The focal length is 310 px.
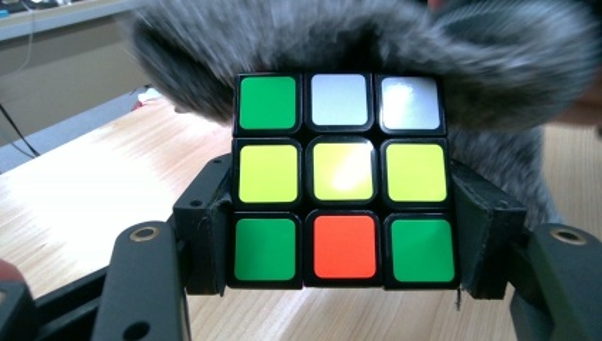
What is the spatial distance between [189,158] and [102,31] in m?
1.421

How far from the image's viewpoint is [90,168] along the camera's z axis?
358 millimetres

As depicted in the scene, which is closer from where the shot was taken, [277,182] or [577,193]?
[277,182]

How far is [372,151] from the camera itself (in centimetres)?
8.6

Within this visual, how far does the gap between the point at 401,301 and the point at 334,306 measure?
0.040 m

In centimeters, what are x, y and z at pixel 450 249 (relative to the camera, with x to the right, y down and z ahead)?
(3.9, 2.0, 8.0)

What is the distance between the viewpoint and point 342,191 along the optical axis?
84 millimetres

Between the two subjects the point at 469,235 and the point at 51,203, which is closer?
the point at 469,235

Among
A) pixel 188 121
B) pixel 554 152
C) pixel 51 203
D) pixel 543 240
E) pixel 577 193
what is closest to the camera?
pixel 543 240

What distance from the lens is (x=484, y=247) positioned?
71mm

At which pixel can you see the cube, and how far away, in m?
(344, 176), 0.085 m

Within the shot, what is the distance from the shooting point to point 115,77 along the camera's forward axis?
1474 mm

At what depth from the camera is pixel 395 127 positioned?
8.7 cm

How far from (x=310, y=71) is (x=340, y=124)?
0.018 meters

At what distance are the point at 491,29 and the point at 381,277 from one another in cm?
8.6

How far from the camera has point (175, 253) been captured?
6.5cm

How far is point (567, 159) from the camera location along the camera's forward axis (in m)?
0.270

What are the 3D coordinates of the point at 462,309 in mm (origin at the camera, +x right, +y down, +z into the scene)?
(94, 81, 178)
